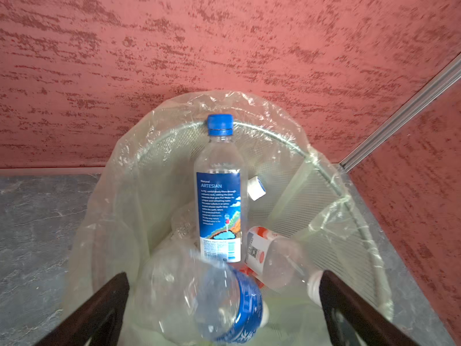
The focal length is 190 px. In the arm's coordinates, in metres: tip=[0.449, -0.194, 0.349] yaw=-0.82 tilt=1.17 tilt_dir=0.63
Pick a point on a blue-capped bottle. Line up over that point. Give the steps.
Blue-capped bottle: at (221, 168)
Going straight down, the gripper lands at: (170, 327)
Offset right in the picture ≈ 0.014 m
Offset up in the picture ≈ 0.114 m
Picture right, in the arm's axes = (cos(yaw), sin(yaw)) = (cos(-0.82), sin(-0.82)) = (0.682, -0.731)
Picture up, in the arm's axes = (-sin(yaw), cos(yaw)) = (0.731, 0.682)
Move = offset right × picture right + offset up × picture up = 0.014 × (0.682, -0.731) + 0.114 × (0.731, 0.682) = (0.093, 0.068) m
Target = tip + move = (0.449, -0.194) + (0.093, 0.068) = (0.542, -0.126) m
Length of the move = √(0.093² + 0.068²) = 0.115 m
Lined up already (within 0.02 m)? 0.115 ≥ 0.02, so no
